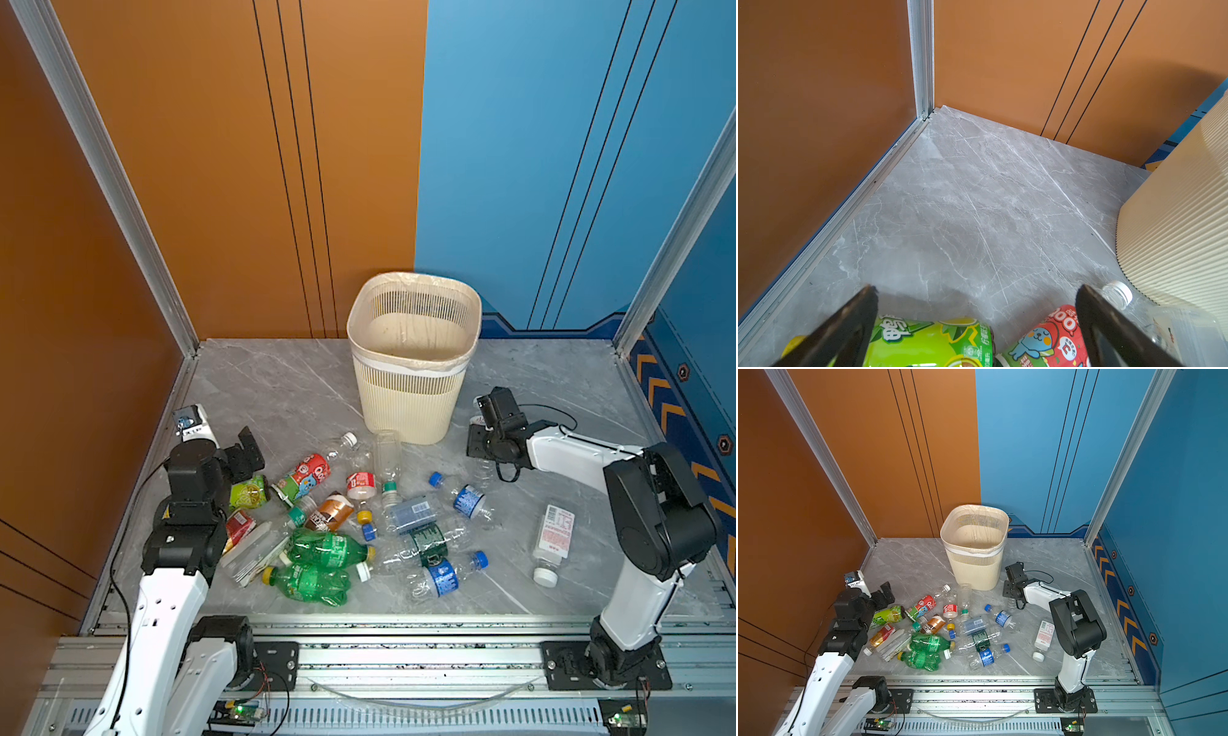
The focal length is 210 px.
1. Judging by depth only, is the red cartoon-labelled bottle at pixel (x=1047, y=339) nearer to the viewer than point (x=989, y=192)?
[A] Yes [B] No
[A]
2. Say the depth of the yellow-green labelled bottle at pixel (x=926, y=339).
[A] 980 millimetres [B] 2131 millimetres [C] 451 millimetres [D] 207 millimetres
[D]
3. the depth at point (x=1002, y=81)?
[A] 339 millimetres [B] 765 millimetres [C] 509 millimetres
[C]
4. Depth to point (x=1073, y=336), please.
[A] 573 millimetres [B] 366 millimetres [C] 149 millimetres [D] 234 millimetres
[D]
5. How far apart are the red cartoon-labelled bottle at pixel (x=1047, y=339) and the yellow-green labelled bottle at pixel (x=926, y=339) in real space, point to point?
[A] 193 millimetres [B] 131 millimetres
[B]
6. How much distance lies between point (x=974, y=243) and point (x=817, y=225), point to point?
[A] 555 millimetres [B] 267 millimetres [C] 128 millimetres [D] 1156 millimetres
[B]
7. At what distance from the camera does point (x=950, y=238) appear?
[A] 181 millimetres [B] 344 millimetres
[B]
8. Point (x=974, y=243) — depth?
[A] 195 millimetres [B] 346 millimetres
[B]
